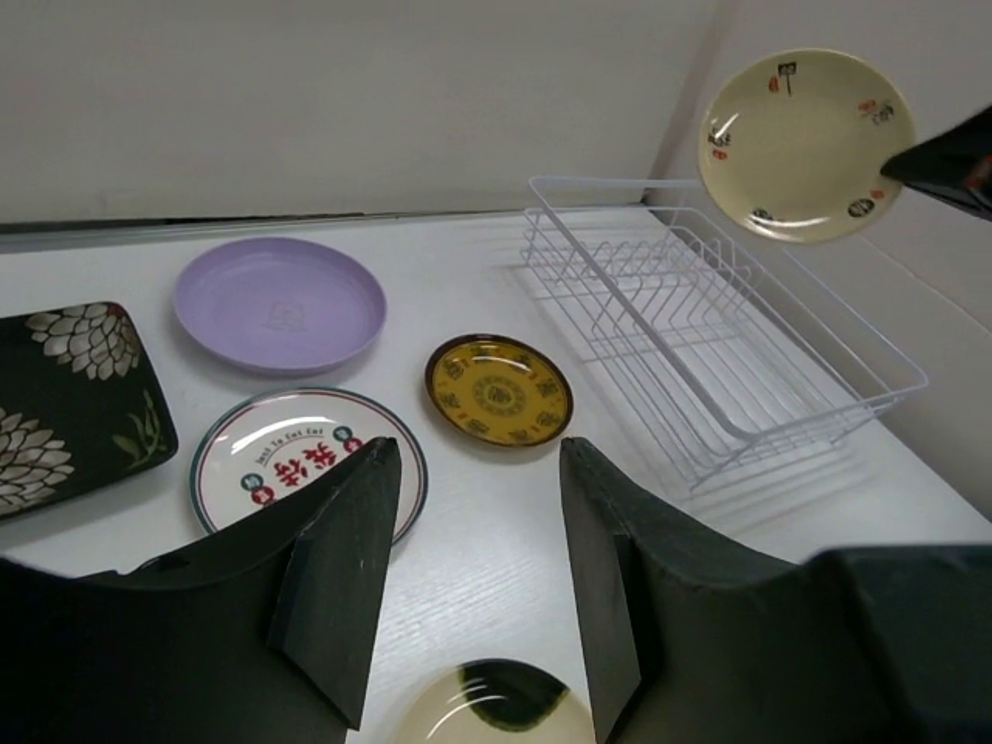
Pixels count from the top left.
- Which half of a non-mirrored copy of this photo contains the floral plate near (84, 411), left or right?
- left
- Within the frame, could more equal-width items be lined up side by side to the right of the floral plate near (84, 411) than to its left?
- yes
